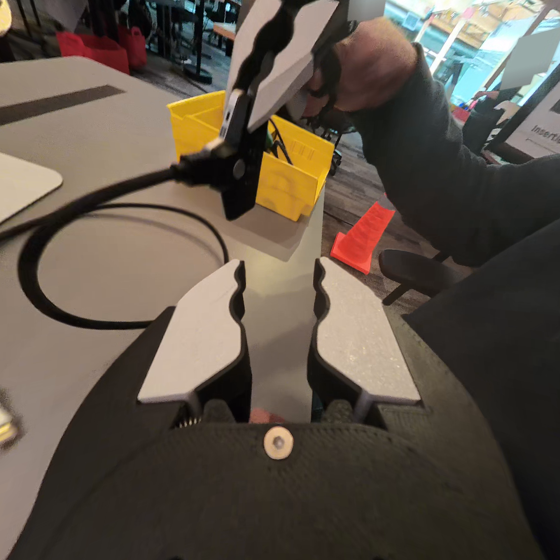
From the camera's viewpoint, the farther of the yellow bin at pixel (x=290, y=178) and the switch at pixel (x=239, y=157) is the yellow bin.
Out of the spot at (x=206, y=10) and the orange cone at pixel (x=363, y=233), closest to the camera is the orange cone at pixel (x=363, y=233).
Seen from the camera, the spot at (x=94, y=148) lies at a depth of 16.6 inches.
The range from the camera to the spot at (x=62, y=62) is 23.5 inches.
Of the spot at (x=80, y=313) and the spot at (x=541, y=368), the shallower in depth is the spot at (x=541, y=368).
The camera is separated from the spot at (x=7, y=530) by 5.9 inches.
The spot at (x=449, y=3) is at a depth of 175.0 inches.
